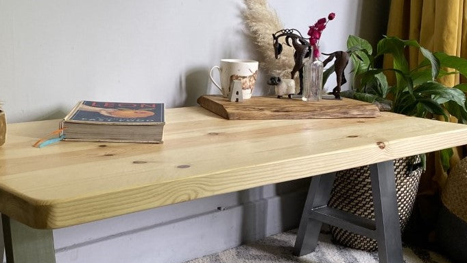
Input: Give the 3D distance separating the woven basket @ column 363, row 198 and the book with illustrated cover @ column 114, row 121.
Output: 0.86m
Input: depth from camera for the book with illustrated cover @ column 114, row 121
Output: 1.87m
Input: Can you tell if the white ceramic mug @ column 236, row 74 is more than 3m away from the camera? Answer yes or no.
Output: no
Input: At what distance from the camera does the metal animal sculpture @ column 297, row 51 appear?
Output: 2.32m
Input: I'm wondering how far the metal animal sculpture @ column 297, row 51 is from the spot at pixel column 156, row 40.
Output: 0.34m
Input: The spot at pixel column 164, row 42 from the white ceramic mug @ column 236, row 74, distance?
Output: 0.18m
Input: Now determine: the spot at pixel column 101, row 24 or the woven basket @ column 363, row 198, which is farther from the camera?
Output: the woven basket @ column 363, row 198
